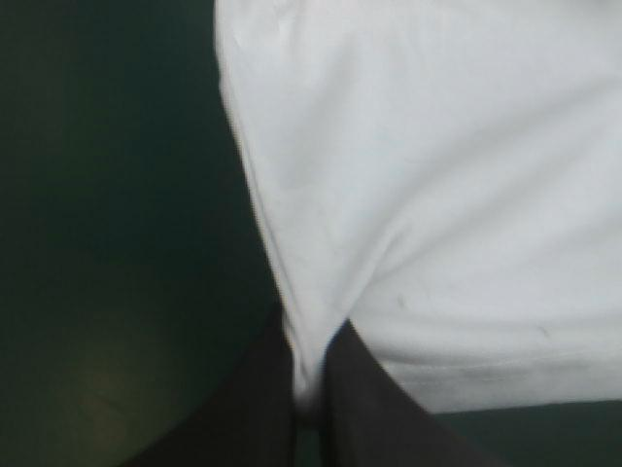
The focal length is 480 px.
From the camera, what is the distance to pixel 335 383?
0.081 m

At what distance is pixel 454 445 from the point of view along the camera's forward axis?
2.48 inches

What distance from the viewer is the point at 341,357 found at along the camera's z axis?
89mm

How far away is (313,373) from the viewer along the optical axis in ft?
0.329

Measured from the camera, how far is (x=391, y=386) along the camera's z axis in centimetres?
8.0

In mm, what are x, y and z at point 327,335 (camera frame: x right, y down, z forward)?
(4, 25, 97)

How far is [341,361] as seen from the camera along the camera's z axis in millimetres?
88

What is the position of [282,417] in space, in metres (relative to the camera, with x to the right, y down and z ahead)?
(-0.004, 0.031, 0.072)

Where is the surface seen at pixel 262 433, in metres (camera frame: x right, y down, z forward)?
(-0.006, 0.030, 0.066)

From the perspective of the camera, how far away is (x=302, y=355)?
100 mm

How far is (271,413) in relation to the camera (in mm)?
71

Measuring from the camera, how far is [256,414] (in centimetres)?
7.1
